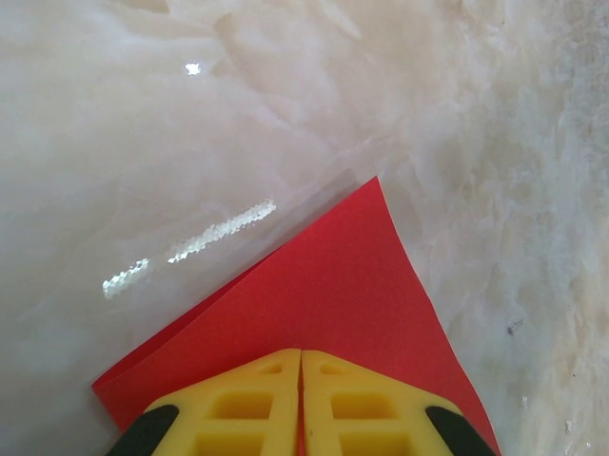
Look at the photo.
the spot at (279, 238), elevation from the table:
0.0 inches
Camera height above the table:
3.4 inches
